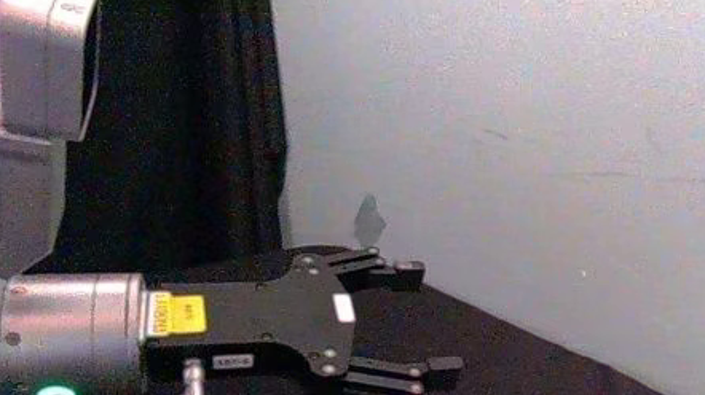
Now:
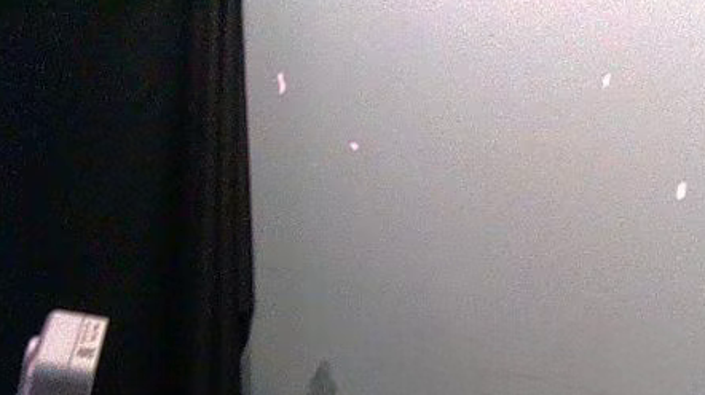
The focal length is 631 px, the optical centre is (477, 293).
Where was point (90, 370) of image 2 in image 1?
[82, 31]
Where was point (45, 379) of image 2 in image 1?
[18, 35]
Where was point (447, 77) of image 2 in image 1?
out of view
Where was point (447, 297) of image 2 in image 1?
[508, 95]
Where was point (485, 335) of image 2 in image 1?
[556, 133]
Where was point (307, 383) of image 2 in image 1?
[351, 221]
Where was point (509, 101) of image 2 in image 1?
out of view
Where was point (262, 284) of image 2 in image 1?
[294, 119]
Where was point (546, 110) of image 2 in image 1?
out of view
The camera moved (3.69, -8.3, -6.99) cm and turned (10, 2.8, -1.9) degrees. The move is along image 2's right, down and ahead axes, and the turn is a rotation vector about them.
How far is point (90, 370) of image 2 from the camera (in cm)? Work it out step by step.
Same point in image 1: (82, 31)
Lens distortion: small
Corrected for the turn = (82, 31) rotated by (-10, -2.8, 1.9) degrees = (69, 134)
Shift in y = 134 - 370 = -236 px
Pixels from centre = 134 - 293 = -159 px
Depth = (focal length * move down - pixels from centre * move ahead) / shift = (631 * (-8.3) - (-159) * (-6.99)) / (-236) = (-5237.3 - 1111.41) / (-236) = -6348.71 / (-236) = 26.9 cm
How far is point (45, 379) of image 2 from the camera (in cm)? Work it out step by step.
Same point in image 1: (18, 35)
Lens distortion: small
Corrected for the turn = (18, 35) rotated by (-10, -2.8, 1.9) degrees = (4, 134)
Shift in y = 134 - 379 = -245 px
Pixels from centre = 134 - 293 = -159 px
Depth = (focal length * move down - pixels from centre * move ahead) / shift = (631 * (-8.3) - (-159) * (-6.99)) / (-245) = (-5237.3 - 1111.41) / (-245) = -6348.71 / (-245) = 25.9 cm
